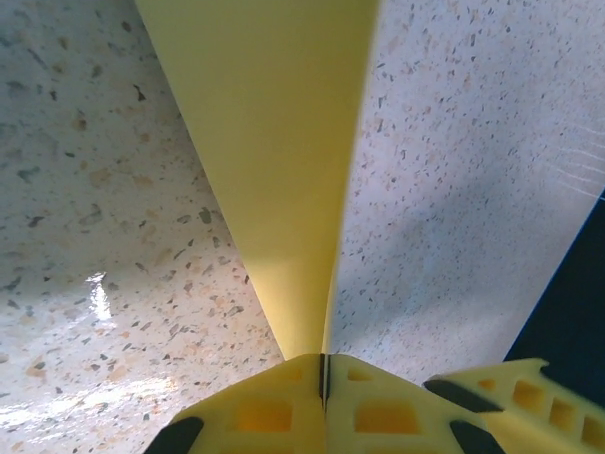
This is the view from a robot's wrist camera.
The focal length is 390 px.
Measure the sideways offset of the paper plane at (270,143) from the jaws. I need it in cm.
left: 1.5 cm
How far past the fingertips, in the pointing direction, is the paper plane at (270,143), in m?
0.036 m
